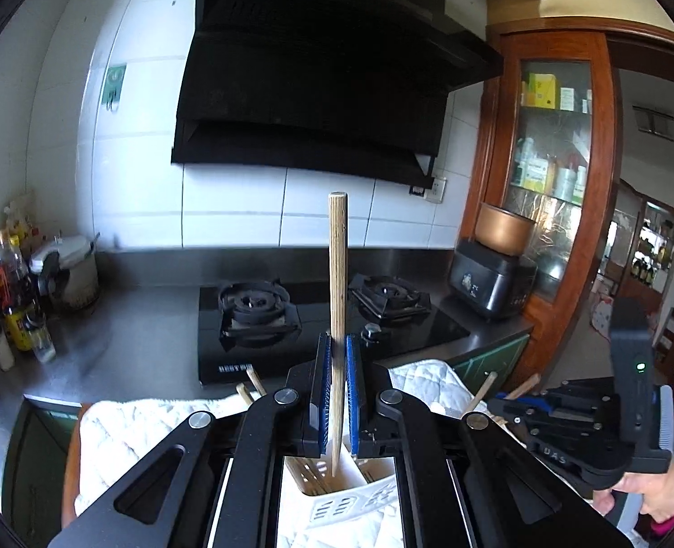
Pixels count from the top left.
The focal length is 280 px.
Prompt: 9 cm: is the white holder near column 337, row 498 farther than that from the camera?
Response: Yes

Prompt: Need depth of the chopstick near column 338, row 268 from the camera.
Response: 10.6 cm

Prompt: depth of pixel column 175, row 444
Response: 5.5 cm

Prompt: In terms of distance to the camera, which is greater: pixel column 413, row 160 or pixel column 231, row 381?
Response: Pixel column 413, row 160

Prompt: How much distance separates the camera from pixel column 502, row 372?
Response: 89.0 cm

